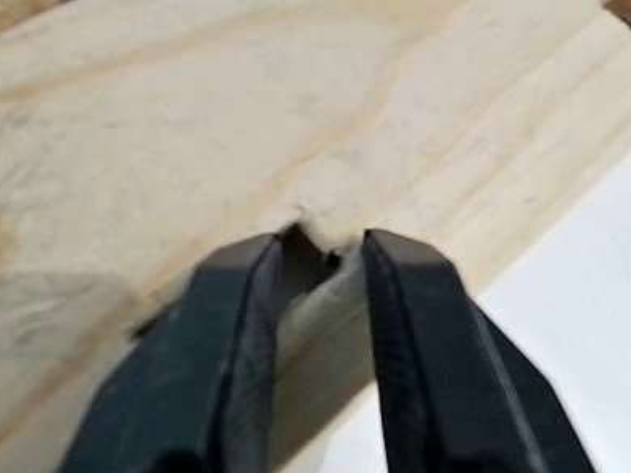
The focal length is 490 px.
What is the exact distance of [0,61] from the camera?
0.365 feet

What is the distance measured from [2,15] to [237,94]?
2.41 inches

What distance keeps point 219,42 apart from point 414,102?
0.051 m

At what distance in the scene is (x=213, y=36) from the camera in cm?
12.3

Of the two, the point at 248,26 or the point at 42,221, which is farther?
the point at 248,26

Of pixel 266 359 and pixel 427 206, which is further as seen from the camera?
pixel 427 206

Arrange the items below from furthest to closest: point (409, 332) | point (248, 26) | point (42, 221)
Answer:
point (248, 26) > point (42, 221) > point (409, 332)

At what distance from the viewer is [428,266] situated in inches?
3.04

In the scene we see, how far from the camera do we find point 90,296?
9.2cm

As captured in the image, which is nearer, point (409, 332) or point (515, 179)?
point (409, 332)

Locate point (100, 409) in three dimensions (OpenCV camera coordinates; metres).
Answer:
(-0.027, 0.022, 0.061)

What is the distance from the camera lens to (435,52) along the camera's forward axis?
0.130 metres

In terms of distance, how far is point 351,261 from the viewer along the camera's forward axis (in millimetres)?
102

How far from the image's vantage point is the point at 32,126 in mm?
106

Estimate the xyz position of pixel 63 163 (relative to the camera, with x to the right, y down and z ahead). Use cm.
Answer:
(-5.4, -1.6, 10.3)

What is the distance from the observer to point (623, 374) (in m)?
0.127

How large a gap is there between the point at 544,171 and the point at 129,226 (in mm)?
97

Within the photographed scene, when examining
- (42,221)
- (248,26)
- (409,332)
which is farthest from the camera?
(248,26)

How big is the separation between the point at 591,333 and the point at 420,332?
0.285ft

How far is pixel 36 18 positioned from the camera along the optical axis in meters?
0.118

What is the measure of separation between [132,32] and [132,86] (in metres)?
0.017

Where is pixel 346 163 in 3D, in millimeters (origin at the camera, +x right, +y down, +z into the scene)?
(7, -17, 112)

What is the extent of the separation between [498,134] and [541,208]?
21 millimetres
